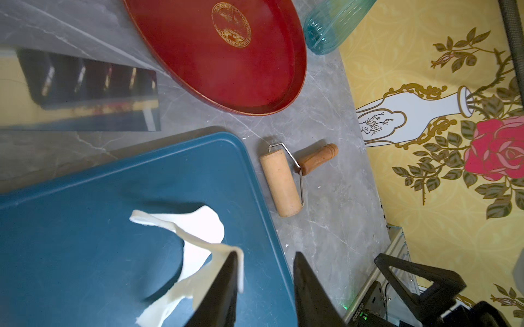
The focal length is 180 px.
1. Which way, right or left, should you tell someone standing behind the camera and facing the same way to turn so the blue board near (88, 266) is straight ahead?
Left.
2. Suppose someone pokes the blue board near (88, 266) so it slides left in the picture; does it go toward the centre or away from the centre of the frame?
Away from the centre.
